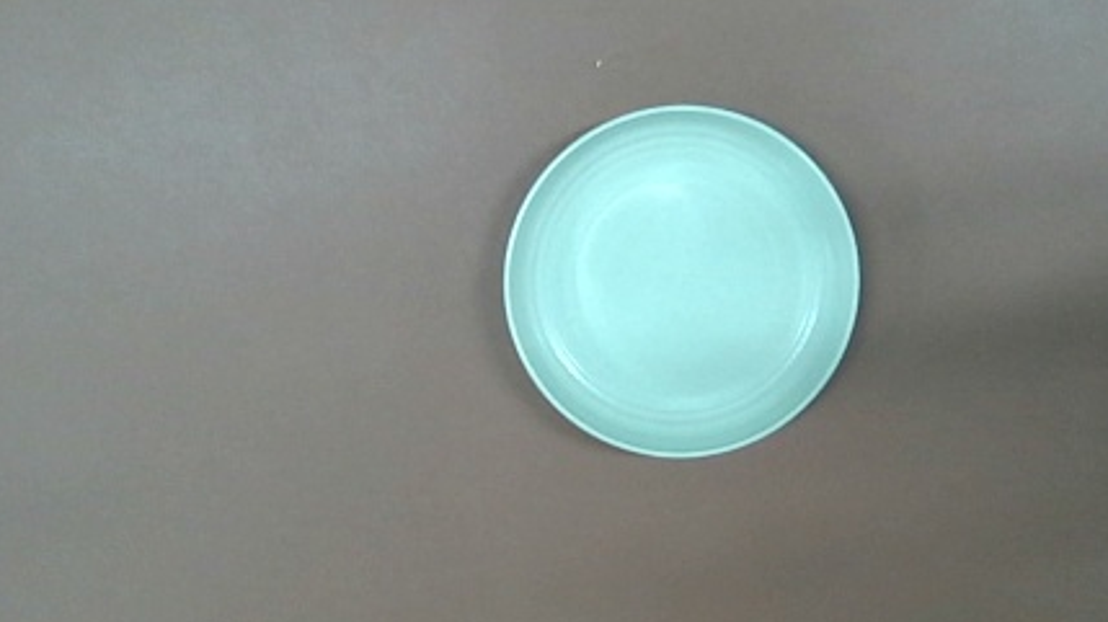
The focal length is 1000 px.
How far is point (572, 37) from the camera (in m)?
0.52
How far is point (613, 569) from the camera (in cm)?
56.6
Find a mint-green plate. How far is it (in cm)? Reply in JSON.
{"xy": [683, 249], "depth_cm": 53.7}
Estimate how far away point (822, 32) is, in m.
0.52
